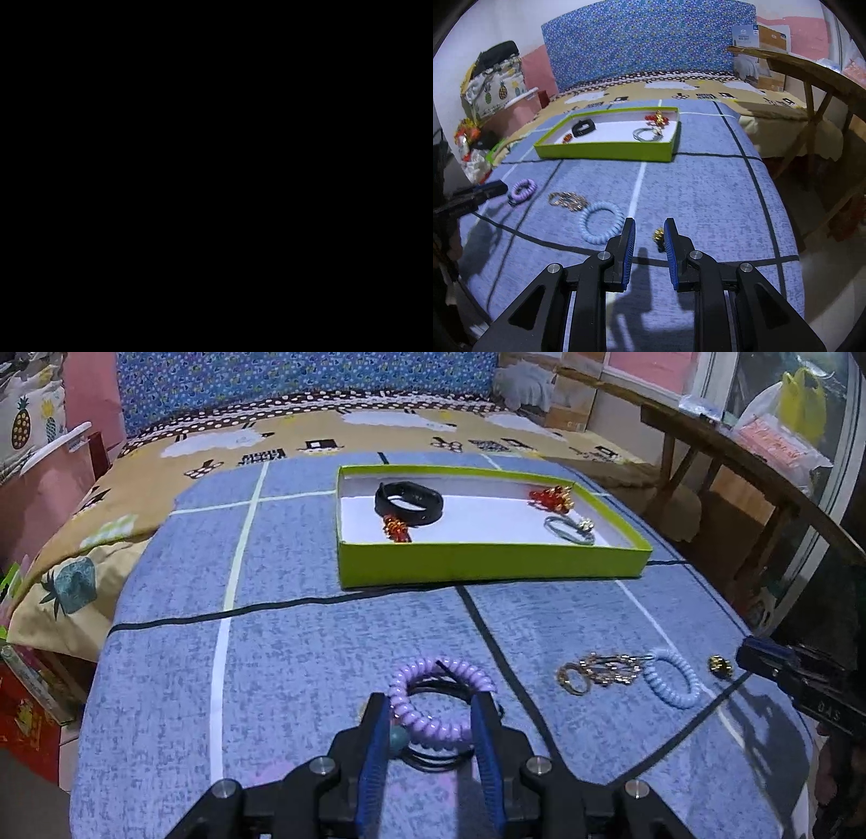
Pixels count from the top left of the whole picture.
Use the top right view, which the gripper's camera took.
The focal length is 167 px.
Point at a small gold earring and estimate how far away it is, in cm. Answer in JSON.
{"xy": [658, 235], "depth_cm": 15.1}
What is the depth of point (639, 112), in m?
0.345
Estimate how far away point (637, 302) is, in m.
0.111
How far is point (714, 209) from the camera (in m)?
0.172
